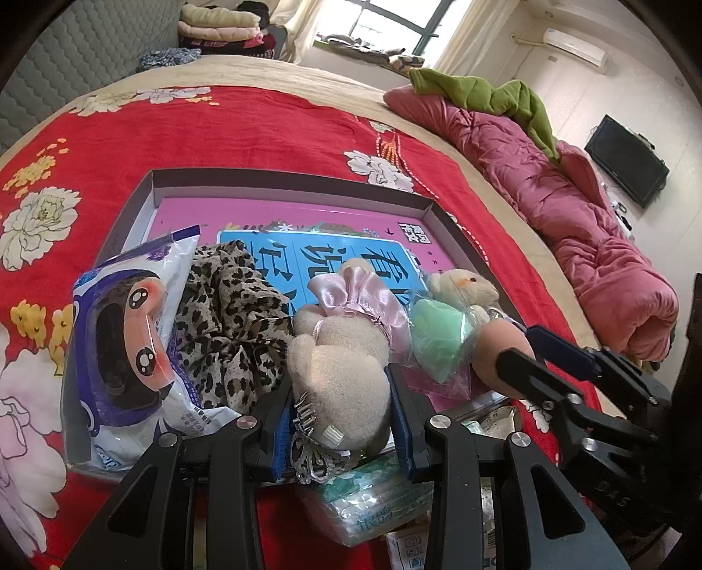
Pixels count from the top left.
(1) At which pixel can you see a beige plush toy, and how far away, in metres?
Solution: (340, 377), 0.093 metres
